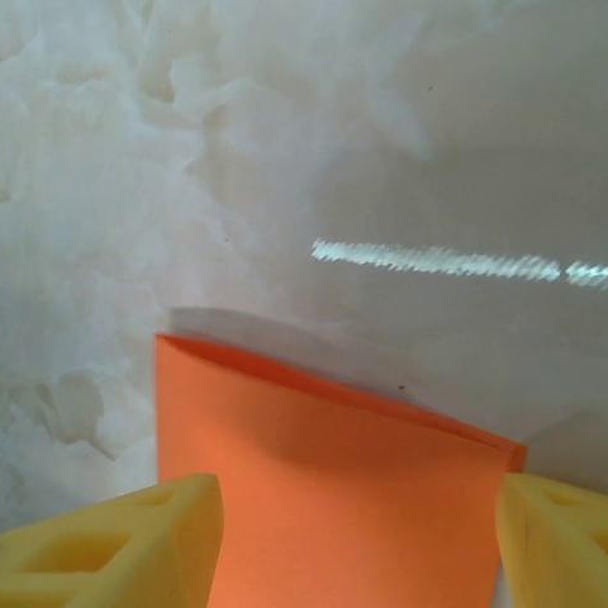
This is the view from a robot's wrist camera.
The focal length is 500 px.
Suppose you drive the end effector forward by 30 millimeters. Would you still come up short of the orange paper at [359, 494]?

No

